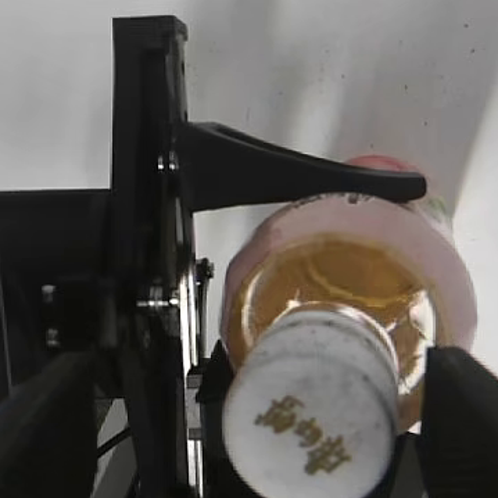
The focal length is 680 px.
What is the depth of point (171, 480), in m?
0.207
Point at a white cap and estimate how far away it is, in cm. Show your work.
Pixel: (311, 416)
Edges: (224, 411), (397, 411)
Apparent span = 397 - 224 = 173 px
Physical span ~ 2.8 cm
Depth = focal length * physical span / apparent span = 680 * 2.8 / 173 = 11.0 cm
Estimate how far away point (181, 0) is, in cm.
29.6
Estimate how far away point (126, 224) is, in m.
0.180
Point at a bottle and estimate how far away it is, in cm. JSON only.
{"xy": [341, 290], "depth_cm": 14.2}
